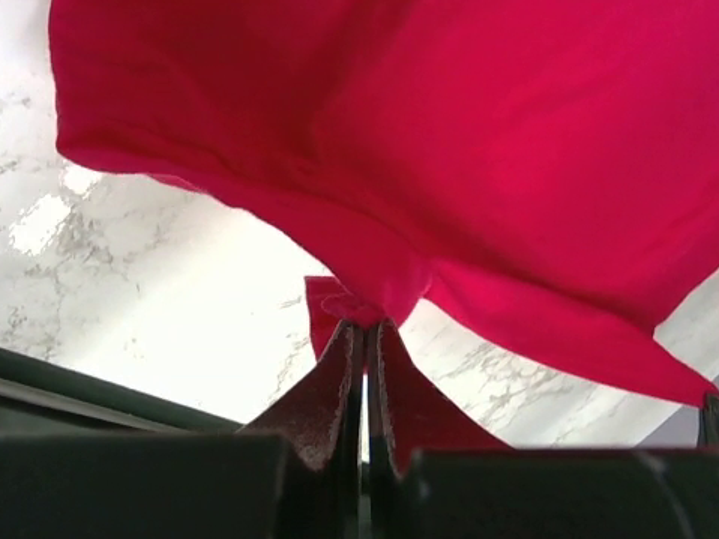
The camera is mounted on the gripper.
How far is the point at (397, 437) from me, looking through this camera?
Roughly 7.7 centimeters

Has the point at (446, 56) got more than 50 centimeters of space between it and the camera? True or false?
False

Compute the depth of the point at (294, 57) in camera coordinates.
Roughly 26.9 centimeters

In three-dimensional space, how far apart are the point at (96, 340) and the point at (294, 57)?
Roughly 18.7 centimeters

